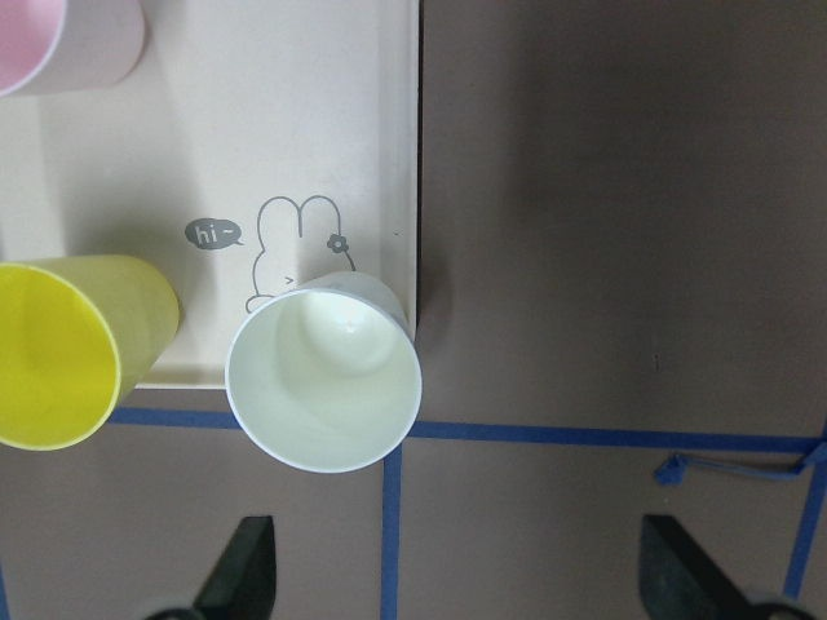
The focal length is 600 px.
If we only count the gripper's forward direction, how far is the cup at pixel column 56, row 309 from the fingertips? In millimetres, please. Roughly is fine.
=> 131 mm.
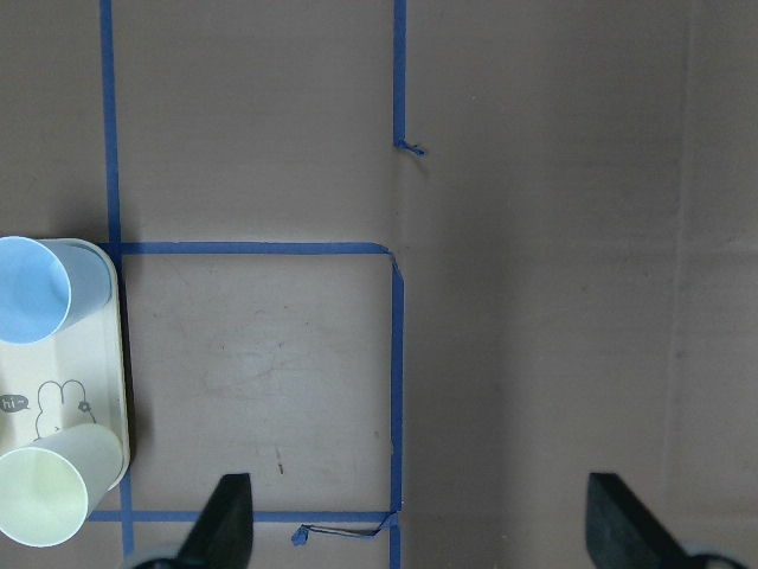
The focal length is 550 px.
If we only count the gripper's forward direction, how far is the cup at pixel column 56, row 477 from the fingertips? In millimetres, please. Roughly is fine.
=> 294 mm.
